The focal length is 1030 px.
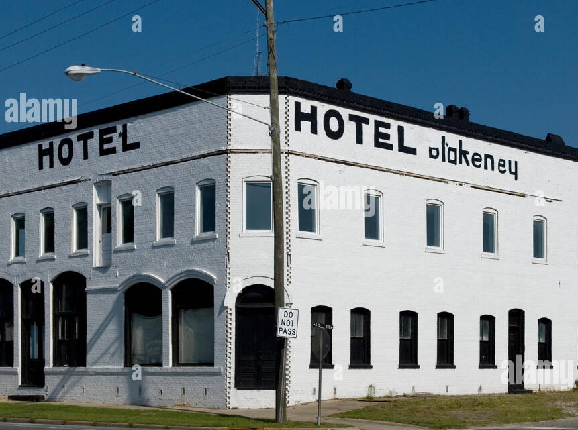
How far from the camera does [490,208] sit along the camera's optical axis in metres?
38.5

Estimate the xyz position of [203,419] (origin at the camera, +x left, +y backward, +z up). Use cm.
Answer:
(220, -2674, -528)

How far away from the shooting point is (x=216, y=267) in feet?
105

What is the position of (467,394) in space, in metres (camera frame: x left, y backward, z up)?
(-6.40, -36.77, -6.46)

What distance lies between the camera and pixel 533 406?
31.2m

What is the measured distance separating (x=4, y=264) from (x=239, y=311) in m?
13.6

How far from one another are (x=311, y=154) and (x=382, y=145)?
10.9 feet

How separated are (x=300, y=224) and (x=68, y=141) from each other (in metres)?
10.7

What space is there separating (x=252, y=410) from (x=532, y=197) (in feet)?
51.9

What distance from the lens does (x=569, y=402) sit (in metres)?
33.2

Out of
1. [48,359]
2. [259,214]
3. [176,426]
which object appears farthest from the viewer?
[48,359]

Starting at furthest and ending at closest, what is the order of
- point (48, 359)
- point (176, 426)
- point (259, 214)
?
point (48, 359)
point (259, 214)
point (176, 426)

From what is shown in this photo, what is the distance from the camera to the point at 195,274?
107 ft

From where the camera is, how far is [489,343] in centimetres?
3840

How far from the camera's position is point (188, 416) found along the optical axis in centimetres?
2766

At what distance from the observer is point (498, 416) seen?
28114 millimetres

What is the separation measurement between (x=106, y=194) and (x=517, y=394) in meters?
16.3

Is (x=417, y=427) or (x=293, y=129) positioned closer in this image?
(x=417, y=427)

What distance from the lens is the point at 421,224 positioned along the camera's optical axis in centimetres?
3585

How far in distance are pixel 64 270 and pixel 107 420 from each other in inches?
514

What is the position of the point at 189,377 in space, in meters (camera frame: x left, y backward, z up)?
(3.12, -32.62, -5.11)

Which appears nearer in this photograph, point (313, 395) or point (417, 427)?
point (417, 427)

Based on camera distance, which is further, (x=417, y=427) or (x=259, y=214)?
(x=259, y=214)
